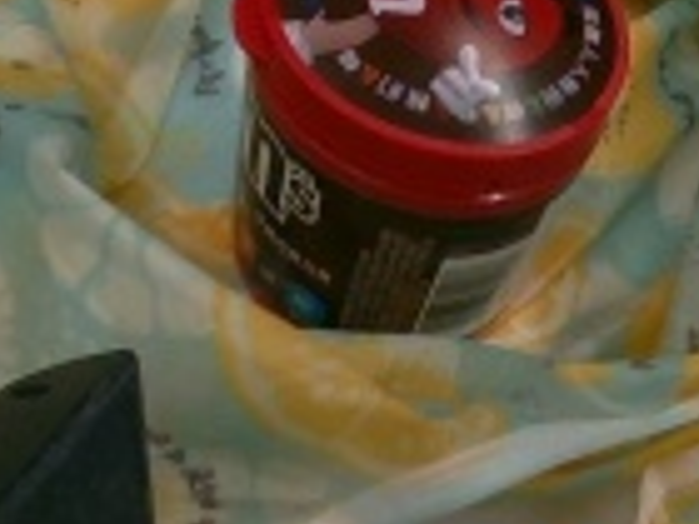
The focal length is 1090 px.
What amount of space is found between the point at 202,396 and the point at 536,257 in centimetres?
10.7

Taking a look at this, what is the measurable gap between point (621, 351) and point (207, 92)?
4.41 inches

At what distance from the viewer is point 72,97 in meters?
0.194

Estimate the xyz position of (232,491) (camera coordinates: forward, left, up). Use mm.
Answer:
(179, 19, -38)

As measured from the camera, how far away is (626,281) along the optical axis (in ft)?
0.818

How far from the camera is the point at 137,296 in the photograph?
16.6 centimetres

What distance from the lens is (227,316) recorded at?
0.164m

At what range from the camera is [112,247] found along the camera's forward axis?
16.7 cm

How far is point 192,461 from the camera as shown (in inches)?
6.99

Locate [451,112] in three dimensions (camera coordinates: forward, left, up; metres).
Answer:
(0.172, -0.017, 0.023)

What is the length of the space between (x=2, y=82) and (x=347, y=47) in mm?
58

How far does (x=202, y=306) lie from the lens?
164 mm

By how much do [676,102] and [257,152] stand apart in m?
0.130

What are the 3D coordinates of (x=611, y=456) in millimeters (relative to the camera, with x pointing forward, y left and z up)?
(206, -51, -38)

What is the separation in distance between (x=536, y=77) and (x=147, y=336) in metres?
0.075

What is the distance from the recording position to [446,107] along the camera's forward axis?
17.3cm

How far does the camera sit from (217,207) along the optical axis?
9.58 inches
